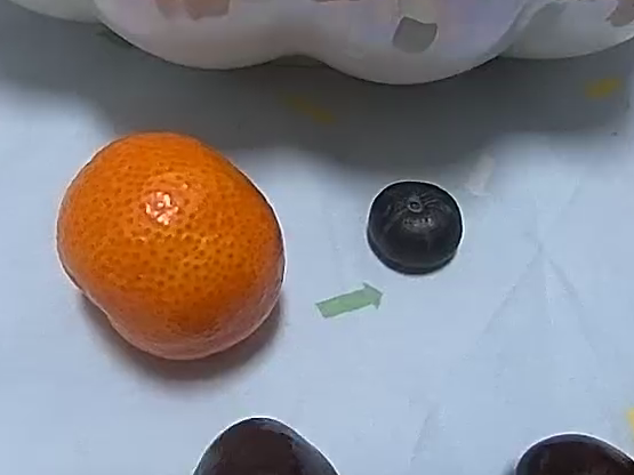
Going by the picture, should the blueberry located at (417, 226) be shifted right or left to make it less off-centre?
[a] right
[b] left
=> [b]
Compared with the spot now at the image centre, does the blueberry slip out of the picture earlier or later when the camera turns right?
[a] later
[b] earlier
=> [a]
